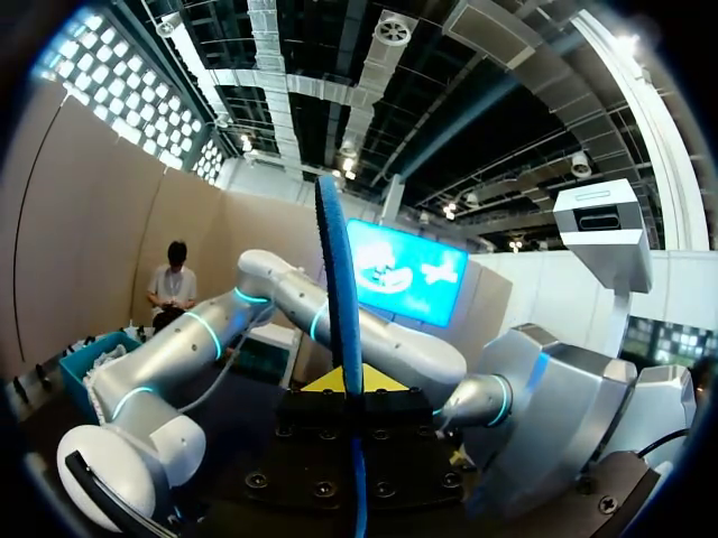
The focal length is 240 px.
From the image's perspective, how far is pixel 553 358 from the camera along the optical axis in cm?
32.0

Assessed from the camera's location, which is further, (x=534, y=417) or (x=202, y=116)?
(x=202, y=116)

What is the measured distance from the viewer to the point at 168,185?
171.8 centimetres

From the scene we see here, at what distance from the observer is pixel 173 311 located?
1.521 meters

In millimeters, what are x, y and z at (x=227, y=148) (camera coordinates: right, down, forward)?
(-4680, -4547, 6745)

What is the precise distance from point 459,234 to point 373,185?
136.73 inches

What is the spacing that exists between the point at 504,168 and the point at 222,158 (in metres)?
9.102

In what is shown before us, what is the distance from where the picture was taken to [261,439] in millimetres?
610

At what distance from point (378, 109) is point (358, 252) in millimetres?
4358

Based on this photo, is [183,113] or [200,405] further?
[183,113]

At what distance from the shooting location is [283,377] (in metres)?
1.795

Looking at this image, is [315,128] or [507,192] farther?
[315,128]

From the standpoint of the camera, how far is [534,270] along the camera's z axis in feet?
7.747

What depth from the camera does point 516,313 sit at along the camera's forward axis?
2459mm

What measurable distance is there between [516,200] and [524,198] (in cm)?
26.2

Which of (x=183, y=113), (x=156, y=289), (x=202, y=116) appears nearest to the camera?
(x=156, y=289)

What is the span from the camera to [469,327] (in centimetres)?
238.3

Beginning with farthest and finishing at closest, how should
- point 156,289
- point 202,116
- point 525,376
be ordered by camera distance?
point 202,116, point 156,289, point 525,376

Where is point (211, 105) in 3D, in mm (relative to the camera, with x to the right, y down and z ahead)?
(-4027, -4670, 4376)

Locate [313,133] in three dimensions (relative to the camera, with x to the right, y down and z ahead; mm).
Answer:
(-1220, -3950, 5753)

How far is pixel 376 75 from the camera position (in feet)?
9.440

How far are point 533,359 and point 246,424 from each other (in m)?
0.884

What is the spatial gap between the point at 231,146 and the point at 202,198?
635.5cm
